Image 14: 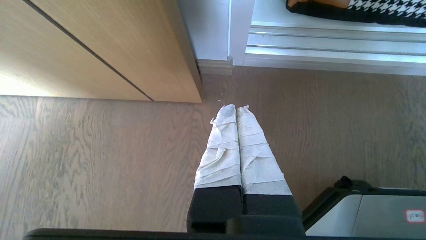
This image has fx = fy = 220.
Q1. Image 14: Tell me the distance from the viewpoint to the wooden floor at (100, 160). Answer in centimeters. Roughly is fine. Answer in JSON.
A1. {"estimate_cm": 69}

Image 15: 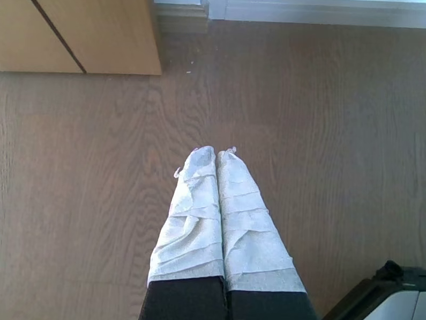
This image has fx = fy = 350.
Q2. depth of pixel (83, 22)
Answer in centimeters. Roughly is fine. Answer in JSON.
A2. {"estimate_cm": 53}

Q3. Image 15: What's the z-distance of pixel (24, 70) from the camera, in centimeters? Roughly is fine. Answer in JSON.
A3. {"estimate_cm": 69}

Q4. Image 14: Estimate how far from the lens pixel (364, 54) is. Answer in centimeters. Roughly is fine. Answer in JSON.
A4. {"estimate_cm": 65}

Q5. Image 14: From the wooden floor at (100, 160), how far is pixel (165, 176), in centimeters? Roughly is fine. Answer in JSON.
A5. {"estimate_cm": 22}

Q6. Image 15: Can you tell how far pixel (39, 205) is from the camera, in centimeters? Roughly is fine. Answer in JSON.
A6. {"estimate_cm": 66}

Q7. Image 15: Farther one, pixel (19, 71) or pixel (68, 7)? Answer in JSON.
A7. {"estimate": "pixel (19, 71)"}

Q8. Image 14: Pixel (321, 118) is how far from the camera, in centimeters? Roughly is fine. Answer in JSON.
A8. {"estimate_cm": 70}

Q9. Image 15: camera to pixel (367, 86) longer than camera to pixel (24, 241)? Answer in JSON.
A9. {"estimate": true}

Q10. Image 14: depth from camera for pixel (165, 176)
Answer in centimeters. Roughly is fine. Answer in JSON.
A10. {"estimate_cm": 68}

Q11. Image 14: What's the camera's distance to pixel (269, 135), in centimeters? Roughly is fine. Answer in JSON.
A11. {"estimate_cm": 69}

